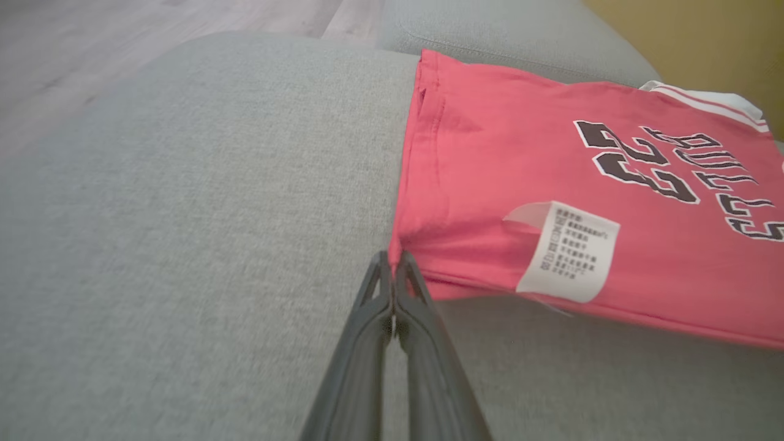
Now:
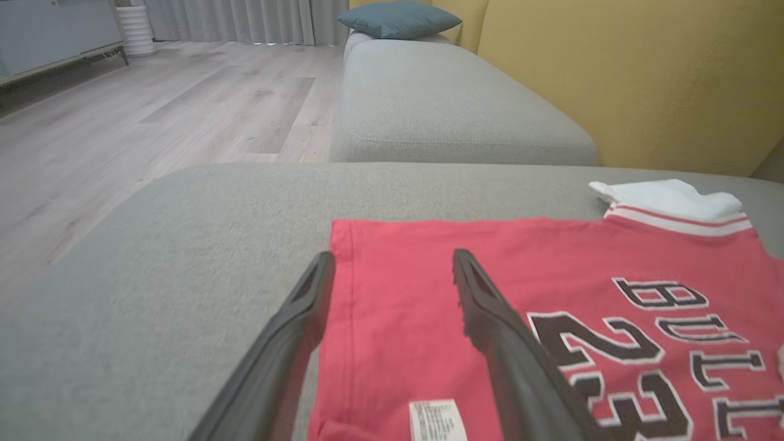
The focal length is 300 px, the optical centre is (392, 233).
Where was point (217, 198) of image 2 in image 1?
[266, 59]
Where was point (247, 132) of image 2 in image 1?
[276, 30]
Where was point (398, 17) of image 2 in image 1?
out of view
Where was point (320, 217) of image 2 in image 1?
[384, 93]
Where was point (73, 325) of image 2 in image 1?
[113, 154]
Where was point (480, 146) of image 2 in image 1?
[547, 67]
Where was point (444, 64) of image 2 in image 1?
out of view
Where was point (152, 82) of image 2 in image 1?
out of view
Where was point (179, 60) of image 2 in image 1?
out of view
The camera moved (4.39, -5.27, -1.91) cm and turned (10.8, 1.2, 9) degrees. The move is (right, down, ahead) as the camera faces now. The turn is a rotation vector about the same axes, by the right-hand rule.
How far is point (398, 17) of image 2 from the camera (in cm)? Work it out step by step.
Same point in image 1: out of view, so can't triangulate
Depth ≈ 139.8 cm
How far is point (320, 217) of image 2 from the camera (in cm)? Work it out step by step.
Same point in image 1: (384, 93)
Lens distortion: small
Corrected for the turn = (384, 93) rotated by (-10.8, -1.2, -9) degrees = (362, 160)
Parallax in y = 160 - 217 = -57 px
Pixels from centre = 160 - 233 = -73 px
Depth = (focal length * move down - pixels from centre * move ahead) / parallax = (300 * (-5.27) - (-73) * (-1.91)) / (-57) = (-1581 - 139.43) / (-57) = -1720.43 / (-57) = 30.2 cm
